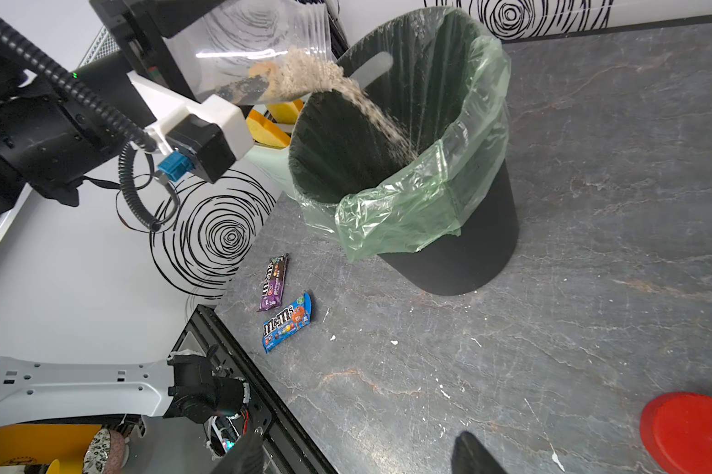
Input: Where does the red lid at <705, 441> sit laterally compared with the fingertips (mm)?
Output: Right: 276 mm.
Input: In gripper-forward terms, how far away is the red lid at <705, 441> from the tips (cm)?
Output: 10 cm.
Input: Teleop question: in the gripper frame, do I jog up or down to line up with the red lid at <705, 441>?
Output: Down.
